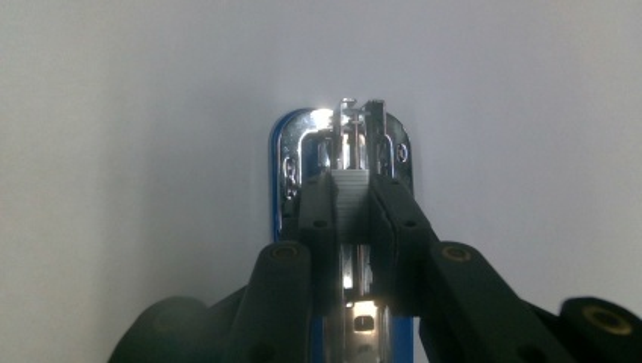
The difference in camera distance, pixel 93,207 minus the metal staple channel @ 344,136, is 37 millimeters.
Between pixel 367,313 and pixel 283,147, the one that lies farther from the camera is pixel 283,147.
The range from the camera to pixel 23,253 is 123 millimeters.
